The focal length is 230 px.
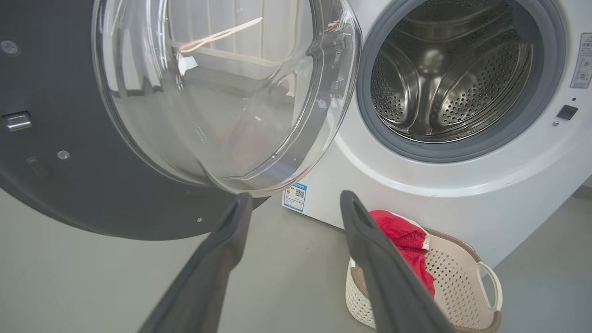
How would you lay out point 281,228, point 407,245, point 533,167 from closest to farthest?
1. point 533,167
2. point 407,245
3. point 281,228

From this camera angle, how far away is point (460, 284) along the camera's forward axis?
0.508 metres

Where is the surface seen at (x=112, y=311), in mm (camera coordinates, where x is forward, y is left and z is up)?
(435, 378, -306)

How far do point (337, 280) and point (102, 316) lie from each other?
0.506 metres

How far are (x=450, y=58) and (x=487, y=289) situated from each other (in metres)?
0.602

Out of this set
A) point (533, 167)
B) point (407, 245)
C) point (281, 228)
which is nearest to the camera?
point (533, 167)

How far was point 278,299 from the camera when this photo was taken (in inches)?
19.60

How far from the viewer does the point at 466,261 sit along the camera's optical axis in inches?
19.92

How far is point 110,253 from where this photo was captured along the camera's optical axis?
21.13 inches

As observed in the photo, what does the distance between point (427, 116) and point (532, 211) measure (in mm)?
385

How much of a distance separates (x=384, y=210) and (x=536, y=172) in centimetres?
29.8

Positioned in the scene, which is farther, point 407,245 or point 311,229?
point 311,229

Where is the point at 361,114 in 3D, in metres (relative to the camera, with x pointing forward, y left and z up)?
(0.488, -0.140, 0.102)

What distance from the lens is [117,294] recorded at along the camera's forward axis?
1.523 feet

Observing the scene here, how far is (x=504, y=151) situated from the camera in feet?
1.377

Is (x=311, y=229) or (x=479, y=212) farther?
(x=311, y=229)

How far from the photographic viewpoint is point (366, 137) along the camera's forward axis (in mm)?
511

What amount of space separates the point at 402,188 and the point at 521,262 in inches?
19.32

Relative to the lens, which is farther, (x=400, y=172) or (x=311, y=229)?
(x=311, y=229)

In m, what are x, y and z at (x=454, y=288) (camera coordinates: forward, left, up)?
(0.518, -0.371, -0.299)

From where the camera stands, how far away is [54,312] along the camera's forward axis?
0.414 meters

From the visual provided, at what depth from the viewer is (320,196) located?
62.9 centimetres

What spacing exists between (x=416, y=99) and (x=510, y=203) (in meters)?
0.422
